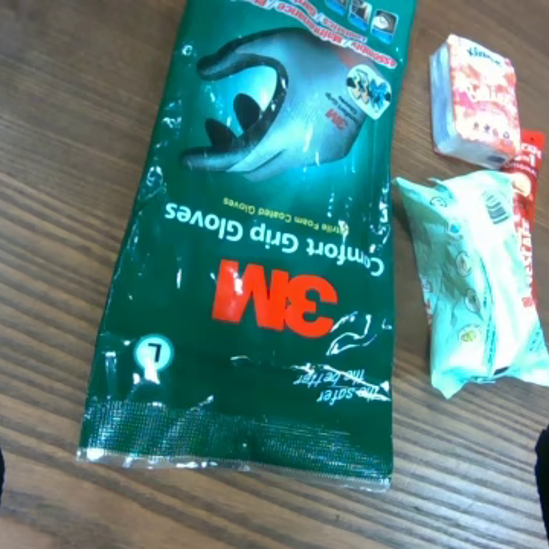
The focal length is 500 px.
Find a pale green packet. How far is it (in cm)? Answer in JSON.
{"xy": [487, 333], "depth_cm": 24.4}
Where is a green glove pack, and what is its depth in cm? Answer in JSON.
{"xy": [240, 378], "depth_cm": 21.6}
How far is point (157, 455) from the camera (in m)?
0.201
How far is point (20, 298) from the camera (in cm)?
20.4
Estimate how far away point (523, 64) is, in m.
0.375
